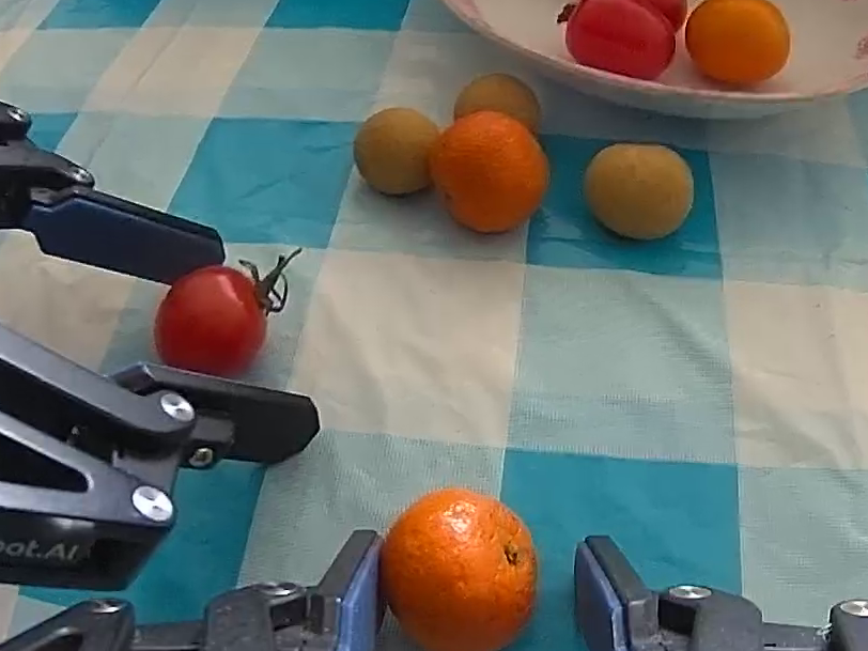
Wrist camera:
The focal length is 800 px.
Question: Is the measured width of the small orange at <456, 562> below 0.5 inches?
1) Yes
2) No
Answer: 2

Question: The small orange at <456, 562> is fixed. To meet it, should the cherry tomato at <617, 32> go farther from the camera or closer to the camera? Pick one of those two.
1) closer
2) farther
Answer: 1

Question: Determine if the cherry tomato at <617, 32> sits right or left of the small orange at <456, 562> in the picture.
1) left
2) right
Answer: 2

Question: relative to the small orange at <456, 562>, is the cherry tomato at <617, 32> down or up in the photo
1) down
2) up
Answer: 2

